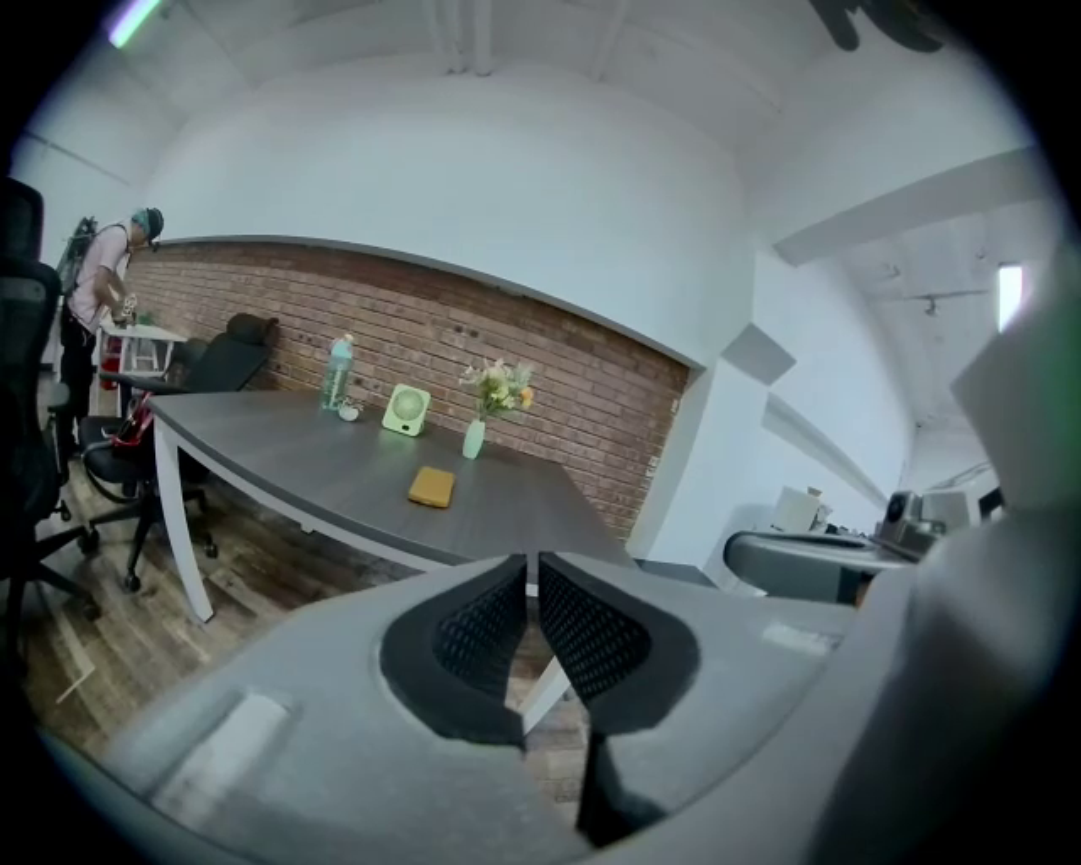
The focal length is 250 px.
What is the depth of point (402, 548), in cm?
33.5
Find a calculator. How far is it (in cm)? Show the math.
Pixel: (429, 489)
Edges: (412, 483), (452, 491)
Size in pixels = √((452 - 412)² + (491 - 483)²) = 41 px
Real size ≈ 8.3 cm
Depth = focal length · real size / size in pixels = 250 · 8.3 / 41 = 50.6 cm
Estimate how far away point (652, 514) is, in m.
1.18
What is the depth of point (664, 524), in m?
1.09
